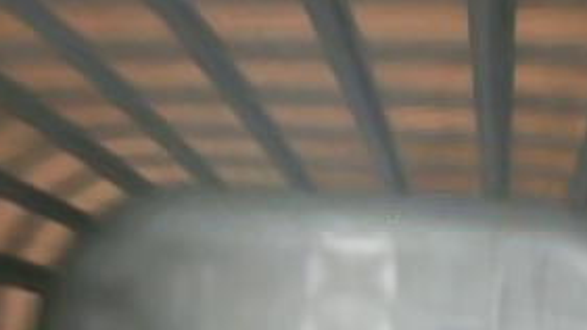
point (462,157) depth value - 8.1 in.
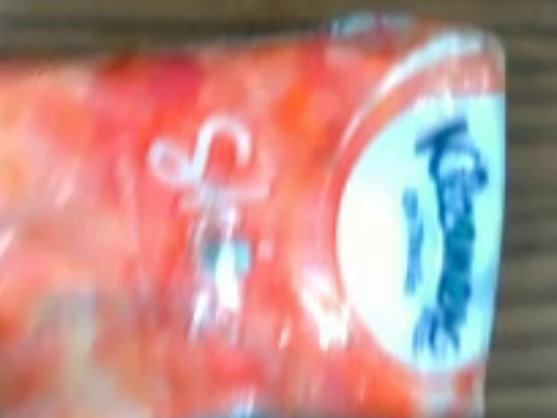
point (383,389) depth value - 4.6 in.
